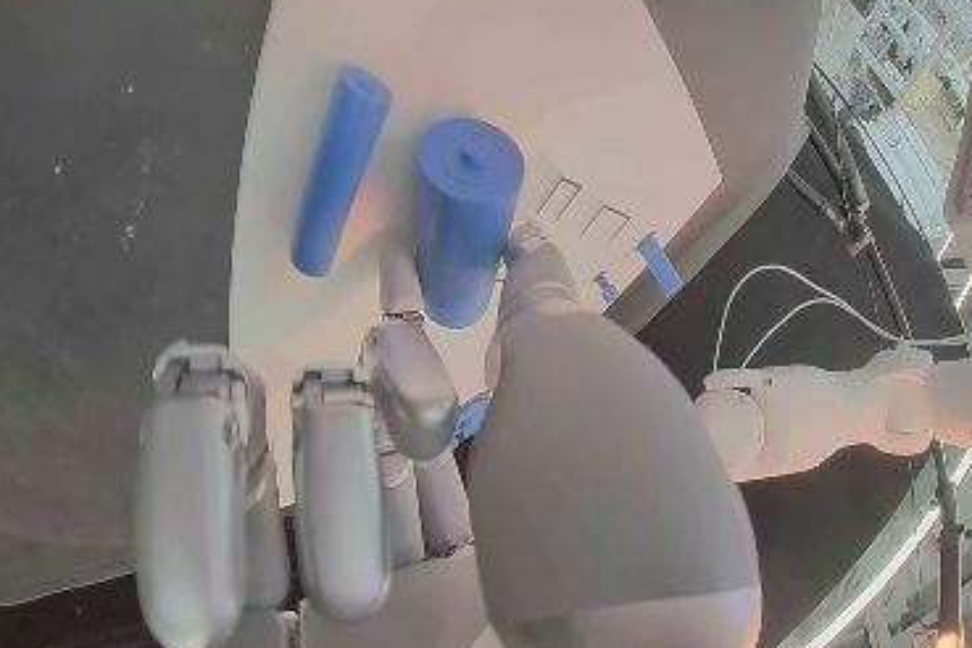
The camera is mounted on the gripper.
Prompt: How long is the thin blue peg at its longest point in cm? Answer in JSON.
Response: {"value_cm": 5.0}

